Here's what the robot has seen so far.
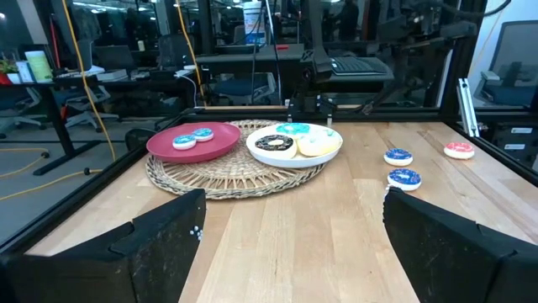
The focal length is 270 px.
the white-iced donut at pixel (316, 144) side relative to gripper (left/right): right
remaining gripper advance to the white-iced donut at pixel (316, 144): 38.5 centimetres
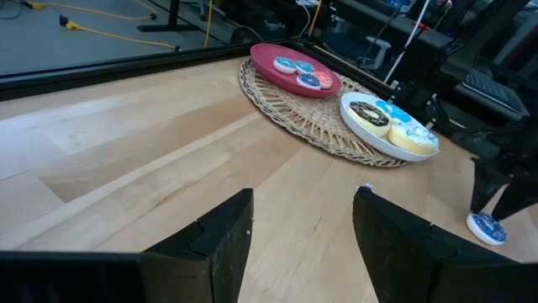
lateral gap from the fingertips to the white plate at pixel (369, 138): 14.8 centimetres to the right
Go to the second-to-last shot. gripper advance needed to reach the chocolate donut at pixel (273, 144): 40.6 centimetres
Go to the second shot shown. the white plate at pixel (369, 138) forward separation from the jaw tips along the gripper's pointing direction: 32.9 centimetres
